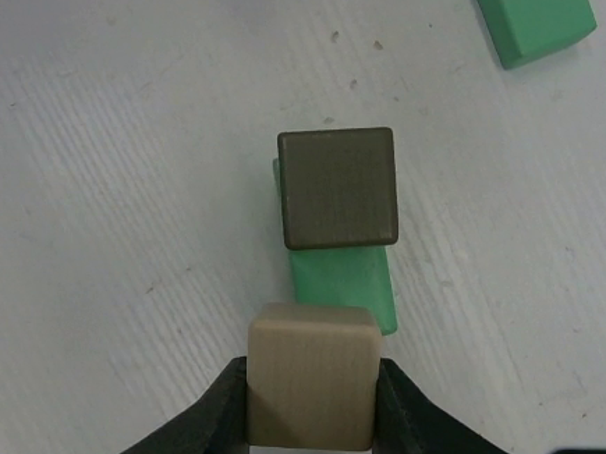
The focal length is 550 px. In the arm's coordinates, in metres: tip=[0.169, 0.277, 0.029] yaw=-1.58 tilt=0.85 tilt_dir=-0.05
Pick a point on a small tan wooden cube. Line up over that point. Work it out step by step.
Small tan wooden cube: at (314, 355)
Spot straight below the gripper: (315, 357)
Error right in the image ≈ -0.001 m
Error up in the image ≈ 0.004 m
Image right, in the arm's axes = (cos(yaw), sin(yaw)) = (cos(-1.58), sin(-1.58)) = (-0.009, -1.000)
Image up, in the arm's axes = (-sin(yaw), cos(yaw)) = (1.000, -0.009)
Move = error right × image right + error up × image up = -0.001 × (-0.009, -1.000) + 0.004 × (1.000, -0.009) = (0.004, 0.001) m
Target = tip + move = (0.169, 0.277) + (0.004, 0.001) = (0.173, 0.278) m
Length of the move = √(0.004² + 0.001²) = 0.004 m
Already lined up (within 0.02 m)? 0.004 < 0.02, so yes
